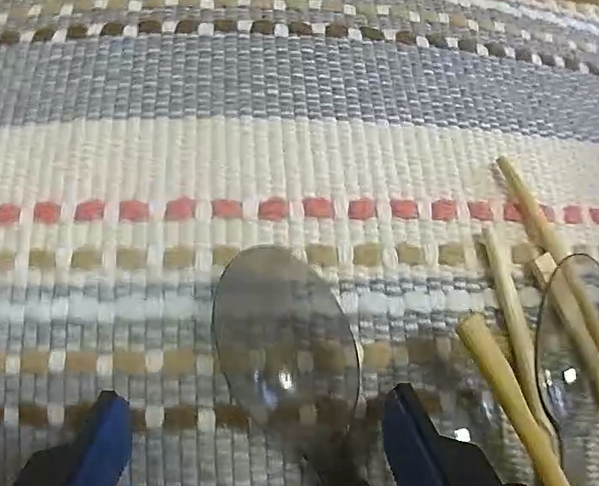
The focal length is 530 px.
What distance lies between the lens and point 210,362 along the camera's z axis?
140 mm

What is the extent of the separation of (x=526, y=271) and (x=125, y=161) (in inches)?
5.32

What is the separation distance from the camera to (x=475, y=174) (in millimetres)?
175

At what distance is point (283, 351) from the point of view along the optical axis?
143 mm

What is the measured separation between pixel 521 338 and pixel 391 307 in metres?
0.043

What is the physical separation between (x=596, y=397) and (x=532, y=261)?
5.2 cm

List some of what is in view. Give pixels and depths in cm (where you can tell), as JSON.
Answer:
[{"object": "clear spoon", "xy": [286, 334]}, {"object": "striped woven mat", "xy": [92, 150], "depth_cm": 15.9}]

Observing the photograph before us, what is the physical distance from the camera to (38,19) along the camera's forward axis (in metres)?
0.178

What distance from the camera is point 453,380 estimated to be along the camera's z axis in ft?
0.484

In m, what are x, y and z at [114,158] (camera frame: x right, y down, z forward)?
(-0.058, -0.027, 0.158)

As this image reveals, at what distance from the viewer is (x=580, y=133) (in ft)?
0.627

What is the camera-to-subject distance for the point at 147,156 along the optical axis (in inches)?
6.29

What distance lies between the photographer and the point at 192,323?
0.143 m

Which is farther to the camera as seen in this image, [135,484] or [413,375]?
[413,375]

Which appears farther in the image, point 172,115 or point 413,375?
point 172,115

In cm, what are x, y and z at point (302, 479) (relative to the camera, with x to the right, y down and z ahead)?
(0.2, 6.4, 13.2)

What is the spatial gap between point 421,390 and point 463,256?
0.147 feet

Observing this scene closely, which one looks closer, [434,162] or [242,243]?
[242,243]
